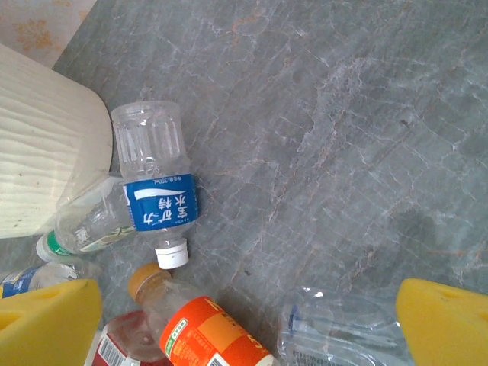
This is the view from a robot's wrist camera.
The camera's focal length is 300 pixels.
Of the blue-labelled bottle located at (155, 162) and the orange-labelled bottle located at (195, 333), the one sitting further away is the blue-labelled bottle.
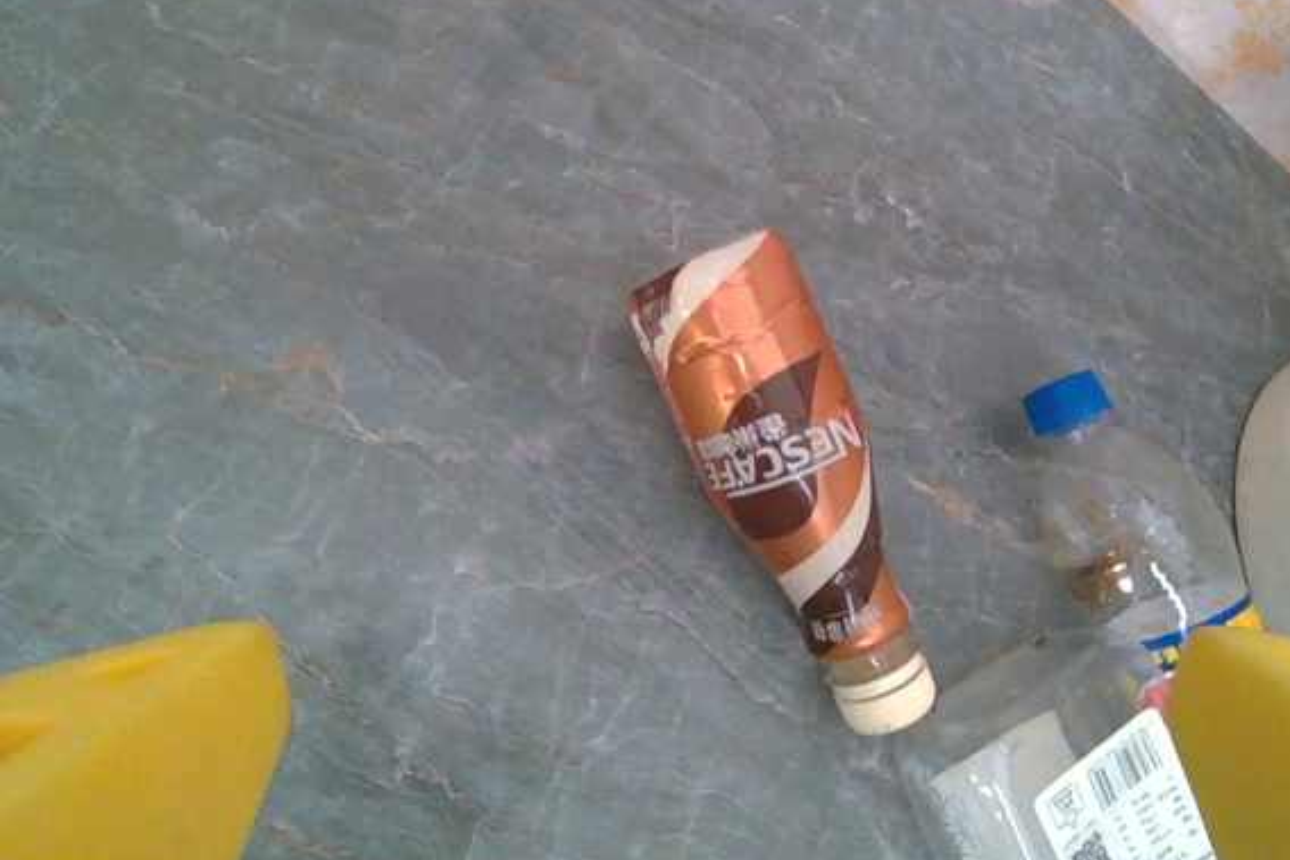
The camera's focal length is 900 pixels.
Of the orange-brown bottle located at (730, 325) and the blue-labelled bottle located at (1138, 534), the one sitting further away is the blue-labelled bottle.
